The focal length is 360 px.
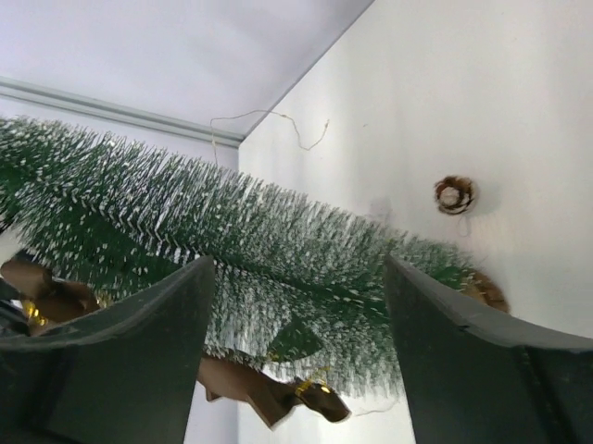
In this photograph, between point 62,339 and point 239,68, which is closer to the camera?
point 62,339

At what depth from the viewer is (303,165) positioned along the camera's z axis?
62.9cm

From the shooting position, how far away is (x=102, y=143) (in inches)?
7.37

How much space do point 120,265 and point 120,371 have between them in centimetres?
11.6

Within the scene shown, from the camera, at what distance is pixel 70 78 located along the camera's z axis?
67.7 centimetres

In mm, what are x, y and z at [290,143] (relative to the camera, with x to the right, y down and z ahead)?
(-19, -150, 679)

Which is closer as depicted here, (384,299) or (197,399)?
(384,299)

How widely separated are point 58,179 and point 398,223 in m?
0.34

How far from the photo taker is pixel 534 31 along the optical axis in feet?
1.02

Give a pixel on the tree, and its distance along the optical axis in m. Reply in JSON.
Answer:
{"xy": [233, 240], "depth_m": 0.195}

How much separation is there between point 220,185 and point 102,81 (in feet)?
2.13

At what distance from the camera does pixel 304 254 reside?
20.7 centimetres

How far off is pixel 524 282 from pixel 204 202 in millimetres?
266

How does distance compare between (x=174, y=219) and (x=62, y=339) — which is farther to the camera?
(x=174, y=219)

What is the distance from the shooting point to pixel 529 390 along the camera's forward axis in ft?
0.18

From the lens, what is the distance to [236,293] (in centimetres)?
19.3

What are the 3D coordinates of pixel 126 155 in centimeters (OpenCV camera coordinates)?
(-9.1, -3.6, 18.9)

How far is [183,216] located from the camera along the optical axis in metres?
0.19
